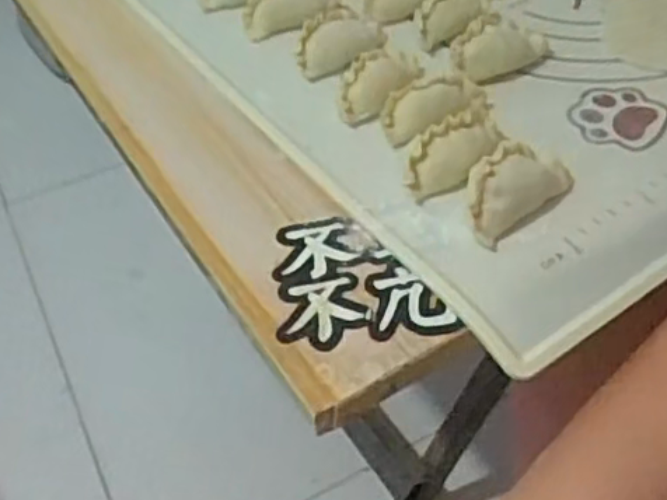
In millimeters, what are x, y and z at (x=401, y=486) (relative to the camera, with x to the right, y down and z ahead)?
(64, 219, 793)

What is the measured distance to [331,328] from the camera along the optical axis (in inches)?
13.64

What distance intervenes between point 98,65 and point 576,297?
0.945 feet

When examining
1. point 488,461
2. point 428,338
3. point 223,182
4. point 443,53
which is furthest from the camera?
point 488,461

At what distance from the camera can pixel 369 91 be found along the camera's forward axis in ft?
1.424

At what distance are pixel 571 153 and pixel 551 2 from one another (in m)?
0.140

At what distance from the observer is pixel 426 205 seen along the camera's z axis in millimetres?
388

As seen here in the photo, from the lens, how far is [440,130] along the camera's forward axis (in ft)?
1.299

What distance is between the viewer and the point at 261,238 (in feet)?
1.256

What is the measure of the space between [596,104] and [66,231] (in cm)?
89.6

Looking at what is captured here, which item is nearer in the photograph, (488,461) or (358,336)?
(358,336)

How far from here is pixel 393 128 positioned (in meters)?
0.417

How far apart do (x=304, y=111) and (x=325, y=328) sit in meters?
0.143

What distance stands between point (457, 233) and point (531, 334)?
0.189ft

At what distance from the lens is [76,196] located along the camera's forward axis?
1.213m

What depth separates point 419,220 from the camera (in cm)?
38.3

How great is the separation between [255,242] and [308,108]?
98 mm

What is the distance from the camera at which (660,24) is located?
0.470 meters

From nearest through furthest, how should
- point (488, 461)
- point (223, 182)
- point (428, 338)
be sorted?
point (428, 338) → point (223, 182) → point (488, 461)

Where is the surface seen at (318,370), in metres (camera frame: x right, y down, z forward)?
(-0.005, 0.047, 0.333)

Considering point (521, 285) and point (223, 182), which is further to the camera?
point (223, 182)

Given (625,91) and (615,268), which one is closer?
(615,268)

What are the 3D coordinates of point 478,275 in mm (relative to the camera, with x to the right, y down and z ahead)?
(61, 11, 356)
